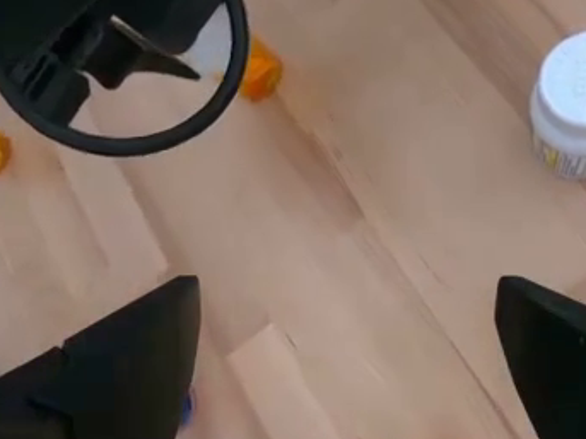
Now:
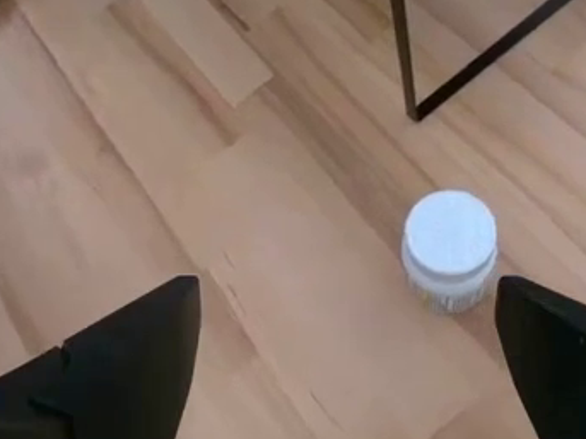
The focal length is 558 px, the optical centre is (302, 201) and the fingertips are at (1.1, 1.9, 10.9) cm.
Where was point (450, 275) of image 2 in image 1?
out of view
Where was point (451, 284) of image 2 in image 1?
out of view
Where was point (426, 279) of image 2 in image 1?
[558, 136]
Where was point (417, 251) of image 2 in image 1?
[553, 102]
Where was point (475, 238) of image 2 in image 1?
out of view
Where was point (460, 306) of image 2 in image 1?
out of view
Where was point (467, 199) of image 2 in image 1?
out of view
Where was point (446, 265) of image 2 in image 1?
out of view
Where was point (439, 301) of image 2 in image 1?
[569, 163]
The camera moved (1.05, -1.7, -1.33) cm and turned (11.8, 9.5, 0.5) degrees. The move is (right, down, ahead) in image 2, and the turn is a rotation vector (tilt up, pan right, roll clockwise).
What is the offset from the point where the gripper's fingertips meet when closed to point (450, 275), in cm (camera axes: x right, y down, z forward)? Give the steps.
Match in image 1: out of view, so can't triangulate
Depth by eye ≈ 26.6 cm
Right of the camera = (x - centre x) * depth / focal length = (450 - 302) * 26.6 / 558 = 7.1 cm
Down from the camera = (y - centre y) * depth / focal length = (275 - 201) * 26.6 / 558 = 3.5 cm
From the fingertips = (right, down, depth) - fingertips = (7.1, 3.5, 26.6) - (1.1, 1.9, 10.9) = (6.0, 1.6, 15.7) cm
Is that point where the fingertips would close? no
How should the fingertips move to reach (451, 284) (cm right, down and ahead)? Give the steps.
Match in image 1: out of view, so can't triangulate
Depth by eye ≈ 27.7 cm
Right of the camera = (x - centre x) * depth / focal length = (451 - 302) * 27.7 / 558 = 7.4 cm
Down from the camera = (y - centre y) * depth / focal length = (284 - 201) * 27.7 / 558 = 4.1 cm
From the fingertips = (right, down, depth) - fingertips = (7.4, 4.1, 27.7) - (1.1, 1.9, 10.9) = (6.3, 2.2, 16.8) cm
Is that point where the fingertips would close? no
